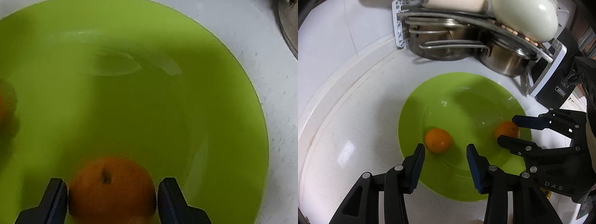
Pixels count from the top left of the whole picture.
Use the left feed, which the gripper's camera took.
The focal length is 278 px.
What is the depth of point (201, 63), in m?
0.174
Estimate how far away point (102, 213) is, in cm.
9.9
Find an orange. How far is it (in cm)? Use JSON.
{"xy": [111, 197], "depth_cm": 9.9}
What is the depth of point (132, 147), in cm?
15.9
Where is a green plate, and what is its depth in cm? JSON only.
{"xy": [108, 35], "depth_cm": 19.8}
